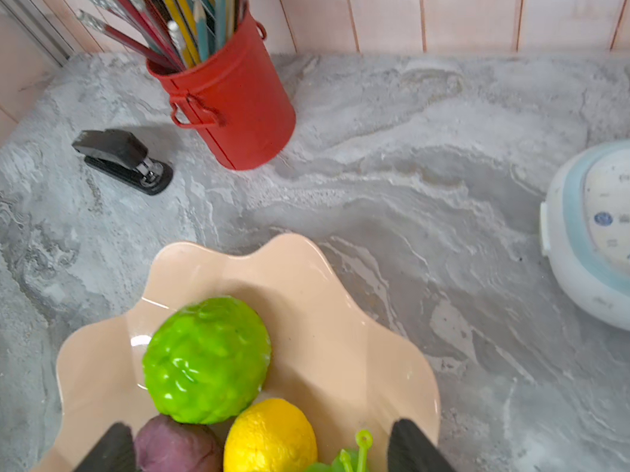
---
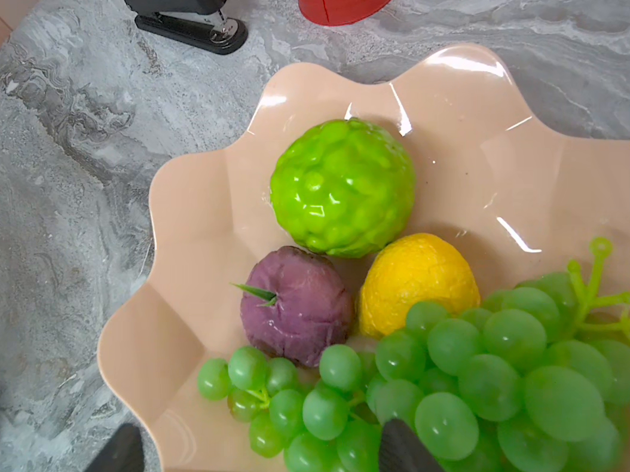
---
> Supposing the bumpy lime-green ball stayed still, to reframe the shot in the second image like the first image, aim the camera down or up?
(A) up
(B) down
A
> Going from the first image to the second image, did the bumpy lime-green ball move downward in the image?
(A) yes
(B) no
B
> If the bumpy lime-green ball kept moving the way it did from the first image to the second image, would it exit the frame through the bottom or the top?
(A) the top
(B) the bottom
A
